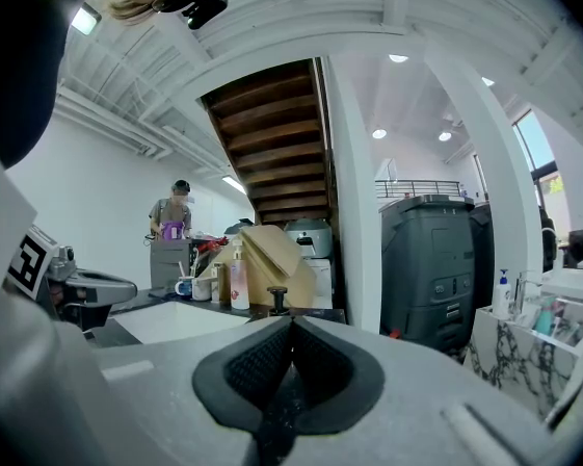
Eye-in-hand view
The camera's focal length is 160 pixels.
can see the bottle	yes
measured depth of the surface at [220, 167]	2.73m
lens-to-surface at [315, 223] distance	1.64m
